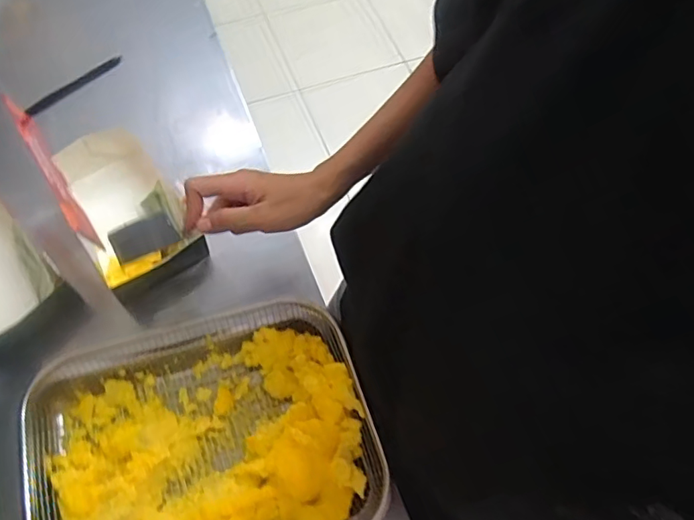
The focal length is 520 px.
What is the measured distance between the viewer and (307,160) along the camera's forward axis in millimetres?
1729

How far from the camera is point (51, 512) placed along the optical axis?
15.70 inches

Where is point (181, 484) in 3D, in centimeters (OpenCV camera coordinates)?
(-15.2, 20.5, 45.4)

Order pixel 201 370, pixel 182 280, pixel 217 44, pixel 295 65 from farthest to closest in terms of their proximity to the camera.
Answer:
pixel 295 65 > pixel 217 44 > pixel 182 280 > pixel 201 370

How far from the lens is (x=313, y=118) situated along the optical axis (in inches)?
66.84

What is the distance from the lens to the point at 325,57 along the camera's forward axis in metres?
1.738

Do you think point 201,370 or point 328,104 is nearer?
point 201,370

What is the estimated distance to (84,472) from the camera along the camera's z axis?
0.426 metres

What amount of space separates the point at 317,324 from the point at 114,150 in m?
0.325

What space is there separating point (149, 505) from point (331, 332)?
0.225m

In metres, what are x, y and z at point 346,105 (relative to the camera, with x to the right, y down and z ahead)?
(-0.010, -0.509, 1.709)

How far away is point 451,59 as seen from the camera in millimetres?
454

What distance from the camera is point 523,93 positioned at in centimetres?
46.6

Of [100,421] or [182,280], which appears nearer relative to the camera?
[100,421]

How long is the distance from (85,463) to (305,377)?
0.694 feet

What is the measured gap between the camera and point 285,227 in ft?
1.424

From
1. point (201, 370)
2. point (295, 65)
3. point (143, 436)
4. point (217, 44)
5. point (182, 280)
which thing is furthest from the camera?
point (295, 65)

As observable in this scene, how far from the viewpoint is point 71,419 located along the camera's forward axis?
45.5 centimetres

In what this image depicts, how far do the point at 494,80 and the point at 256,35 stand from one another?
60.92 inches

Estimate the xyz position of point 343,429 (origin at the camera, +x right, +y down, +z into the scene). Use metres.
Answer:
(-0.006, 0.149, 0.457)

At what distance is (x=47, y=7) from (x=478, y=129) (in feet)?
2.243

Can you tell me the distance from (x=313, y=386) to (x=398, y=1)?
172.9 centimetres

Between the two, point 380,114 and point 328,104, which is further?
point 328,104
